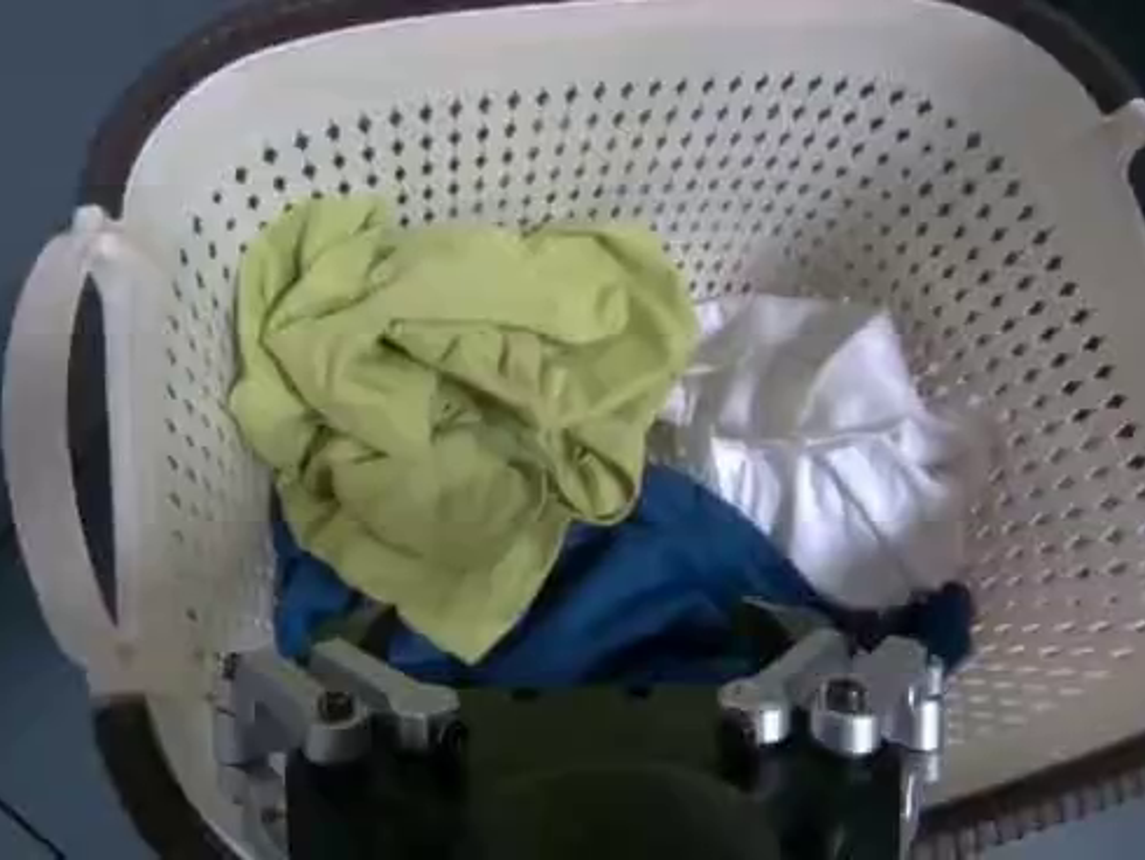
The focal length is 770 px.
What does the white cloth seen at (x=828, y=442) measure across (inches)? 4 inches.
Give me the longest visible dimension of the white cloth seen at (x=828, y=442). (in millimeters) 157 millimeters.
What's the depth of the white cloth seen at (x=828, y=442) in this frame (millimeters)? 341 millimeters.
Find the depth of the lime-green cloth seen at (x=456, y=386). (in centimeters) 32 centimeters.
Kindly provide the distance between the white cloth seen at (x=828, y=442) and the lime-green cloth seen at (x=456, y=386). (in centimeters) 17 centimeters.
